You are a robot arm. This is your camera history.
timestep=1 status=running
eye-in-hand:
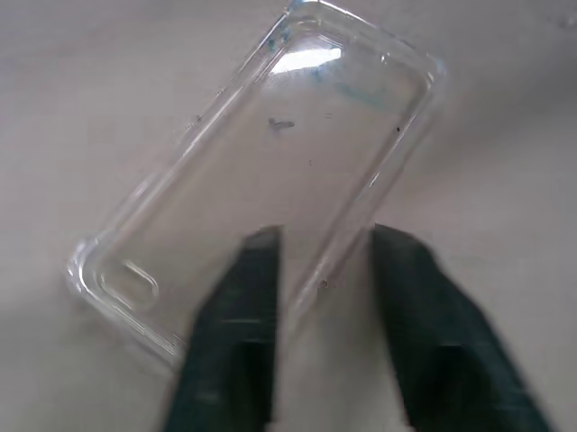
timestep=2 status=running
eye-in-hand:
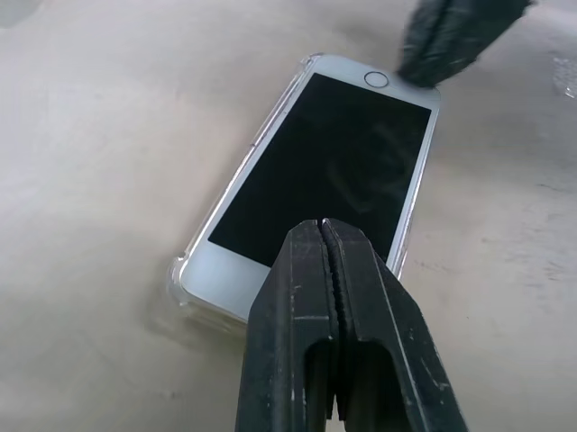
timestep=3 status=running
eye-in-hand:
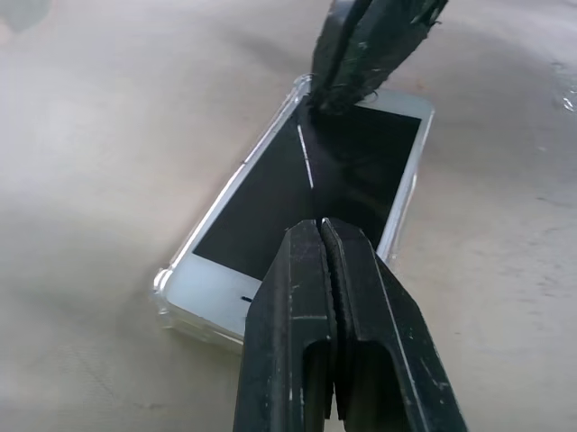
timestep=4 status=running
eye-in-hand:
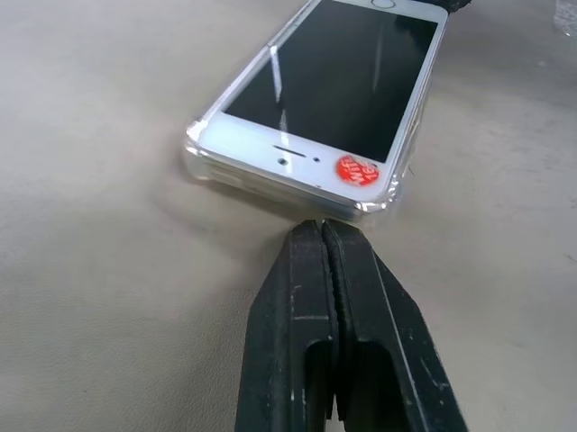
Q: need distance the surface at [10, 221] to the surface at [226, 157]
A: 6.3 cm
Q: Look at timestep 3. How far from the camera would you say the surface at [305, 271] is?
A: 6.8 cm
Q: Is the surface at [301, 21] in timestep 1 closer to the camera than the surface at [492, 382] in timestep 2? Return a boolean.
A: false
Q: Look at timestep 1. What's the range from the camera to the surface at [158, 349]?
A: 9.4 cm
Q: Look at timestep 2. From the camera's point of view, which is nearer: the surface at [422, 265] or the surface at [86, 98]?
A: the surface at [422, 265]
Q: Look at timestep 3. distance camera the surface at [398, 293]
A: 6.5 cm
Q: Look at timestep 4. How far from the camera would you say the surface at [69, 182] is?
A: 10.7 cm
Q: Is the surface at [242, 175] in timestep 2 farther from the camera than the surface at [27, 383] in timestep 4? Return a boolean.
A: true
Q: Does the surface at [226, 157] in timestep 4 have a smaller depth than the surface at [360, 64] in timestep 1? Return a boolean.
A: true
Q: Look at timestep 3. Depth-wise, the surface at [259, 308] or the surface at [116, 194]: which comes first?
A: the surface at [259, 308]
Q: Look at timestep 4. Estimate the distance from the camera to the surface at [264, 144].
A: 10.3 cm
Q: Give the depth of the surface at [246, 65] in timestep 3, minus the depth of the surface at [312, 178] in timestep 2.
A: 5.0 cm
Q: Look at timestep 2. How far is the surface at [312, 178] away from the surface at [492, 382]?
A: 7.9 cm
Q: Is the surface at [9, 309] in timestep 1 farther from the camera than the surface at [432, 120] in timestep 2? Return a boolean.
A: false
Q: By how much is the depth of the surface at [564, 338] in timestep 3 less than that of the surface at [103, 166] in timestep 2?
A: 2.1 cm
